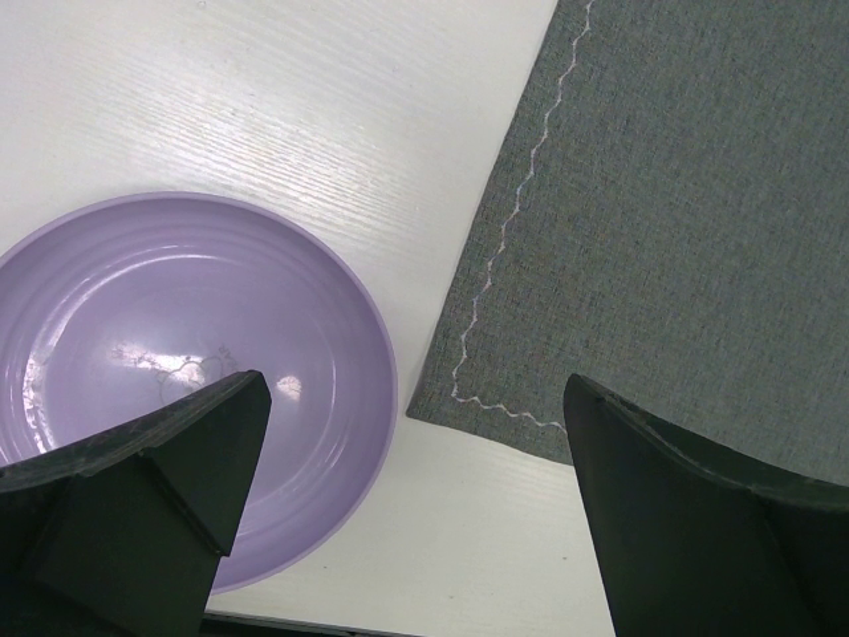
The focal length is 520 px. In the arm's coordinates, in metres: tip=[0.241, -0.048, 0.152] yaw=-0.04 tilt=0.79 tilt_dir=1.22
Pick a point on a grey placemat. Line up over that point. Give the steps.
Grey placemat: at (670, 266)
Where the gripper would land: (350, 318)
Offset right in the picture: about 0.213 m
Offset up in the picture: about 0.028 m
Picture right, in the arm's axes = (cos(yaw), sin(yaw)) = (cos(-0.04), sin(-0.04)) = (0.999, -0.040)
Picture up, in the arm's axes = (-sin(yaw), cos(yaw)) = (0.040, 0.999)
Move = offset right * picture right + offset up * picture up = 0.213 * (0.999, -0.040) + 0.028 * (0.040, 0.999) = (0.214, 0.019) m
Goal = tip + move = (0.241, -0.048) + (0.214, 0.019) = (0.455, -0.029) m
Length of the move = sqrt(0.214^2 + 0.019^2) = 0.215 m
Lined up before moving (within 0.02 m)? 0.215 >= 0.02, so no
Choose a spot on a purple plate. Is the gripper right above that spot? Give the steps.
Purple plate: at (142, 297)
Where the gripper would land: (350, 318)
Offset right in the picture: about -0.101 m
Offset up in the picture: about 0.013 m
Picture right, in the arm's axes = (cos(yaw), sin(yaw)) = (cos(-0.04), sin(-0.04)) = (0.999, -0.040)
Picture up, in the arm's axes = (-sin(yaw), cos(yaw)) = (0.040, 0.999)
Move = offset right * picture right + offset up * picture up = -0.101 * (0.999, -0.040) + 0.013 * (0.040, 0.999) = (-0.100, 0.017) m
Goal = tip + move = (0.241, -0.048) + (-0.100, 0.017) = (0.141, -0.031) m
Length of the move = sqrt((-0.100)^2 + 0.017^2) = 0.101 m
Lined up (within 0.02 m)? 0.101 >= 0.02, so no
